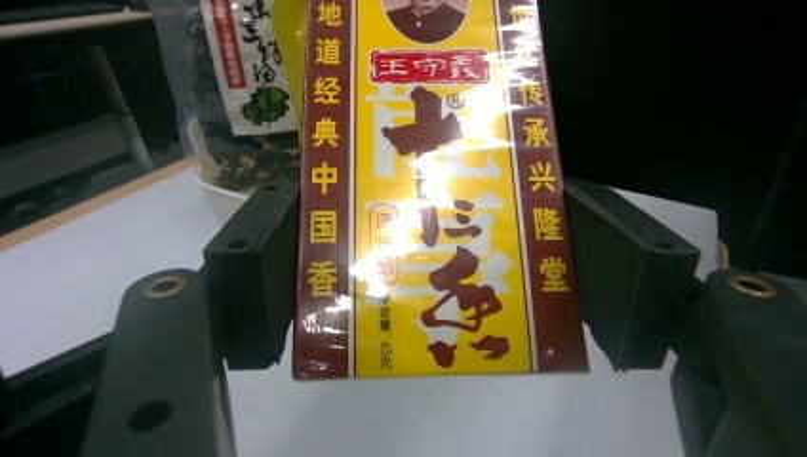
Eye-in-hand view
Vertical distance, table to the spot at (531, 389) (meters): 0.000
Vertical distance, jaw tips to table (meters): 0.139
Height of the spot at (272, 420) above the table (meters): 0.000
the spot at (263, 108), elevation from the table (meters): 0.104
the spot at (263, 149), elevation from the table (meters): 0.073
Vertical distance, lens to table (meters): 0.194
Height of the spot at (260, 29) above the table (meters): 0.157
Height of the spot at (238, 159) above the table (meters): 0.065
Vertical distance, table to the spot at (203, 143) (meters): 0.079
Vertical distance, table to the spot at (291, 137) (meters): 0.080
